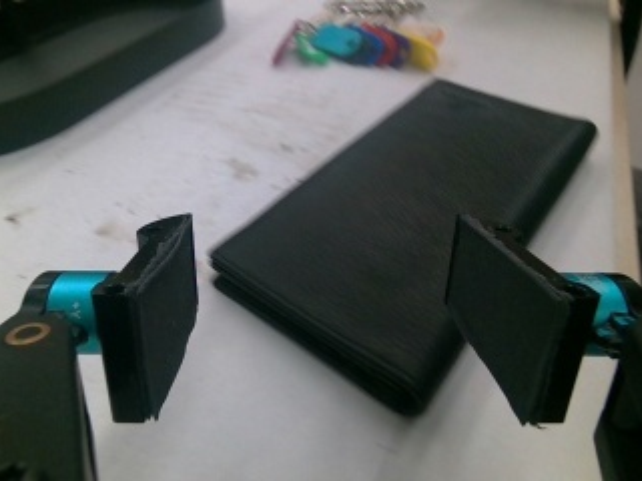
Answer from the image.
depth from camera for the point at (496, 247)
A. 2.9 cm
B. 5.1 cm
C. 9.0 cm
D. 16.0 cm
C.
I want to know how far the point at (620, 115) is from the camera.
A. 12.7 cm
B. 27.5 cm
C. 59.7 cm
B.
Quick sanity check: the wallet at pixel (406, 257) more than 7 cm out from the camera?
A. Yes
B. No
A.
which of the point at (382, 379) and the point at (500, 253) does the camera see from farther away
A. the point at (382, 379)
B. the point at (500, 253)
A.
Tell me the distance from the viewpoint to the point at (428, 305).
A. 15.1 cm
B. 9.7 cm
A.
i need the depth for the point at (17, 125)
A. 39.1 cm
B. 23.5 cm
B.
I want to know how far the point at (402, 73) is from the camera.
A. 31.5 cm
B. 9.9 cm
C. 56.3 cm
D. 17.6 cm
A.
